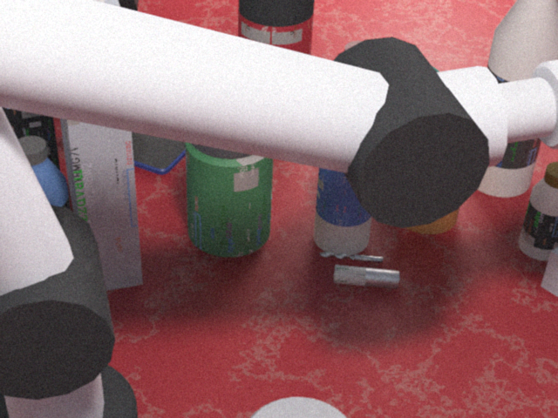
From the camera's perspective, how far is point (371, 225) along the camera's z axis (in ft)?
3.390

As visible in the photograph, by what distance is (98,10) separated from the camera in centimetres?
56.5

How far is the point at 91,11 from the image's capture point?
0.560 metres

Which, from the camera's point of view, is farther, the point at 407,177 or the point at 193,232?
the point at 193,232

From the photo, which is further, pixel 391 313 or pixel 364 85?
pixel 391 313

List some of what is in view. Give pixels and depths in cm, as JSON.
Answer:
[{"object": "battery", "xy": [366, 277], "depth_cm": 94.6}]

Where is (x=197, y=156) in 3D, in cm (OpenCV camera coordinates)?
(-7.9, -5.1, 91.2)

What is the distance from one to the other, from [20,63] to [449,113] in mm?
278

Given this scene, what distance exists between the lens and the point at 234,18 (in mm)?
1397

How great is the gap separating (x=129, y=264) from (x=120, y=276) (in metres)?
0.017

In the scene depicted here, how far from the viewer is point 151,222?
1024 millimetres

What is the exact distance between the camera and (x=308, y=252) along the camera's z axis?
0.994 m

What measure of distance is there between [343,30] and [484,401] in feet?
2.281

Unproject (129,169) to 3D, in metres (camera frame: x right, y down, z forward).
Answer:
(-0.136, -0.036, 0.854)

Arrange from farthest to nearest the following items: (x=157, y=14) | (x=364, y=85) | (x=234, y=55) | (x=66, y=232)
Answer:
(x=157, y=14) > (x=66, y=232) > (x=364, y=85) > (x=234, y=55)

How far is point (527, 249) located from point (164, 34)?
56.0cm

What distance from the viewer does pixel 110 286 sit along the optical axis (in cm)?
93.6

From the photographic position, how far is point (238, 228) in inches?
37.53
